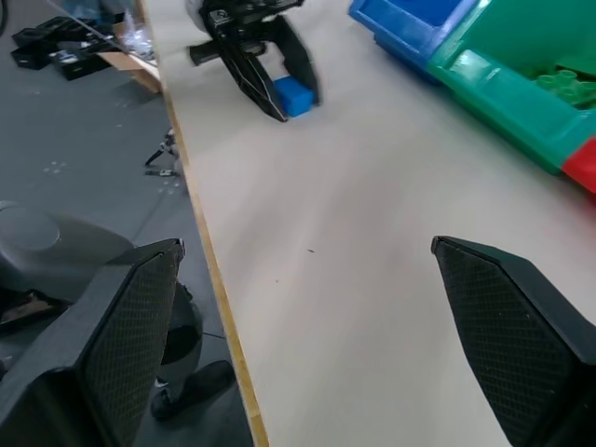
[request] Along the viewing direction, how far away is the spot at <356, 115>?
[reply] About 28.5 cm
[request] If you stretched a string from the spot at <356, 115> straight to the spot at <452, 258>, how long would it be?
[reply] About 21.0 cm
[request] What is the distance between the camera and the spot at <351, 416>?
[reply] About 14.6 cm
[request] Could you estimate how far the spot at <210, 44> is from the camera?
[reply] About 29.1 cm
[request] At what distance from the camera does the spot at <575, 95> appear?
[reply] About 23.3 cm
